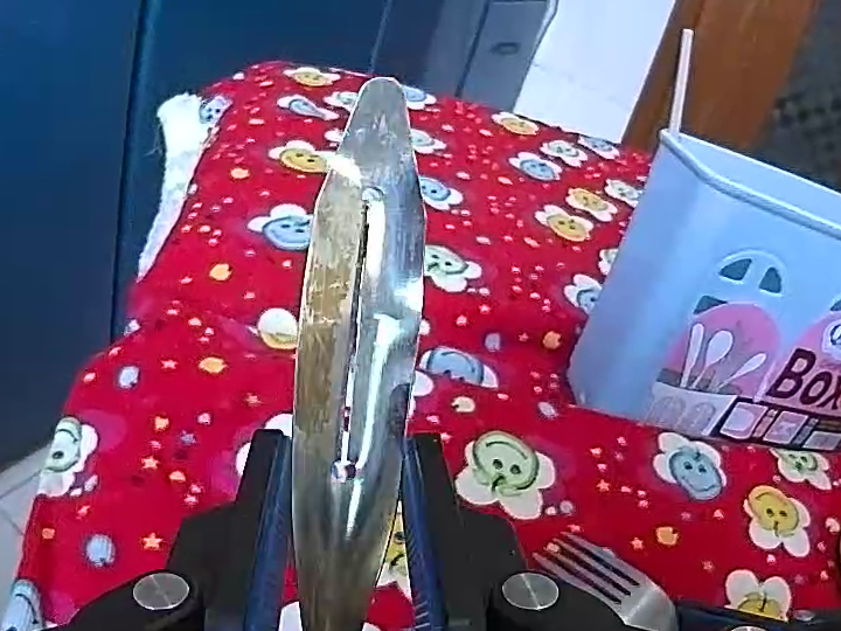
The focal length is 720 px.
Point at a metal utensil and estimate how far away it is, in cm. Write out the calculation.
Pixel: (340, 407)
Endpoints: (292, 527), (388, 537)
Size in the image = √((388 - 292)² + (537 - 527)²) = 97 px
Actual size ≈ 1.5 cm
Depth = focal length × actual size / size in the image = 720 × 1.5 / 97 = 11.1 cm
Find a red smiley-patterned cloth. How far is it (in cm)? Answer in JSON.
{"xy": [528, 207], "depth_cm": 42.5}
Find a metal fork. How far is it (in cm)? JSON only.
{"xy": [574, 560], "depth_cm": 21.1}
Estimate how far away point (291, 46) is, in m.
0.890
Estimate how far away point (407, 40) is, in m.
1.139
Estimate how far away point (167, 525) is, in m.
0.194
